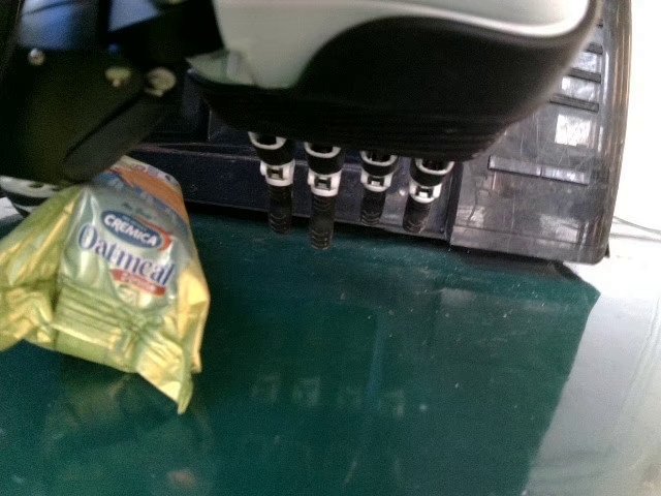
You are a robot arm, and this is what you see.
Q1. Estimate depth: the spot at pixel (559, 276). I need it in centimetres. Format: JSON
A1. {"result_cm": 20.2}

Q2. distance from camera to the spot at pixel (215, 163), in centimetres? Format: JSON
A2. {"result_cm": 25.4}

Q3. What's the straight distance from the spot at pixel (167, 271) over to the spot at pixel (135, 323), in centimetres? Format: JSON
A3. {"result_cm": 1.5}

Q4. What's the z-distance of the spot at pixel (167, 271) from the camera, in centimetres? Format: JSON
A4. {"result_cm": 8.2}

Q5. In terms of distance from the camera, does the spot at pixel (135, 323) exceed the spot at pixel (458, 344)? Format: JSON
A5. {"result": false}

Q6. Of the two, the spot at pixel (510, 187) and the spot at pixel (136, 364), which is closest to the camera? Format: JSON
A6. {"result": "spot at pixel (136, 364)"}

